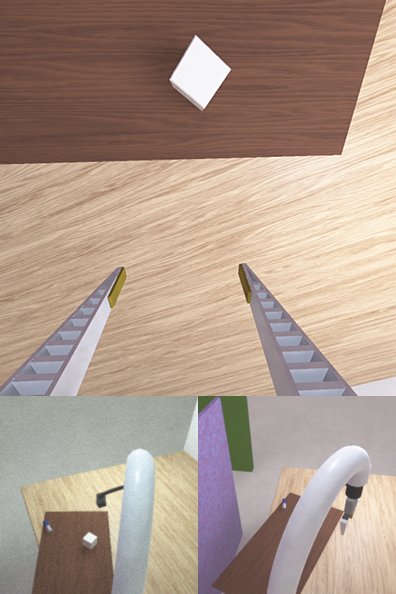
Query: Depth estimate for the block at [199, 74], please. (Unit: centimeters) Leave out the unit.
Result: 16.6
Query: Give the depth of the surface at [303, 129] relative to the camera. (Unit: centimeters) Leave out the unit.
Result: 22.7
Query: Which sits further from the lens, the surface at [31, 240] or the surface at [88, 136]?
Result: surface at [31, 240]
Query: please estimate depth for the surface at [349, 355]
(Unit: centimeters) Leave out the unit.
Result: 43.7
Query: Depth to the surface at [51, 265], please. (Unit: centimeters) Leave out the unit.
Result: 29.8
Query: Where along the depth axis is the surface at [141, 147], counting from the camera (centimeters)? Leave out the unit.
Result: 22.9
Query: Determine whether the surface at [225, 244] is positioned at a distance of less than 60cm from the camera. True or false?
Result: True
